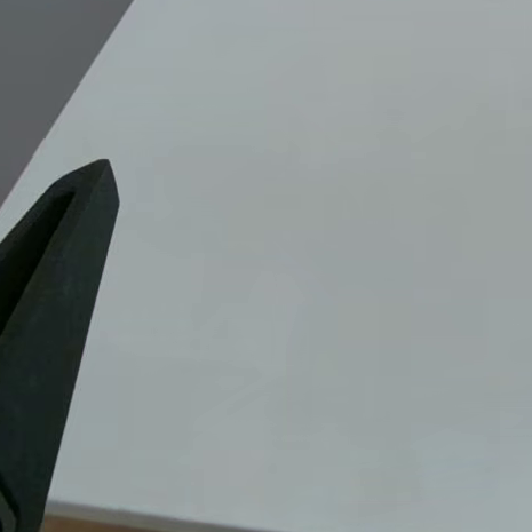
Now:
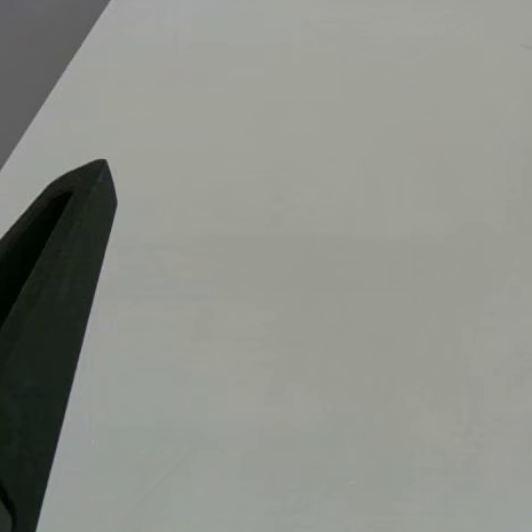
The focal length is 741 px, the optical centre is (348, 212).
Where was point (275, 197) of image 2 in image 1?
[322, 152]
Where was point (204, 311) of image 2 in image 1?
[251, 254]
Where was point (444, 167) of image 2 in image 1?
[484, 138]
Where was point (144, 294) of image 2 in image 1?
[197, 233]
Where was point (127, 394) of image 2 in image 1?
[179, 323]
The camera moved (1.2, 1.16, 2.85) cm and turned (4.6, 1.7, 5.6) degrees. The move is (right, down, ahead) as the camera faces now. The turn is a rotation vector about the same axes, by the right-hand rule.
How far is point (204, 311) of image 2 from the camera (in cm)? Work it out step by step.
Same point in image 1: (251, 254)
Lens distortion: small
With the camera's turn undone = (251, 254) rotated by (-4.6, -1.7, -5.6) degrees = (235, 325)
Parallax in x = 235 - 204 = 31 px
Pixels from centre = 235 - 348 = -113 px
Depth = (focal length * move right - pixels from centre * move ahead) / parallax = (741 * 1.2 - (-113) * 2.85) / 31 = (889.2 - (-322.05)) / 31 = 1211.25 / 31 = 39.1 cm
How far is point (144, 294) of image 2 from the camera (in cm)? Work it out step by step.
Same point in image 1: (197, 233)
Lens distortion: small
With the camera's turn undone = (197, 233) rotated by (-4.6, -1.7, -5.6) degrees = (179, 309)
Parallax in x = 179 - 144 = 35 px
Pixels from centre = 179 - 348 = -169 px
Depth = (focal length * move right - pixels from centre * move ahead) / parallax = (741 * 1.2 - (-169) * 2.85) / 35 = (889.2 - (-481.65)) / 35 = 1370.85 / 35 = 39.2 cm
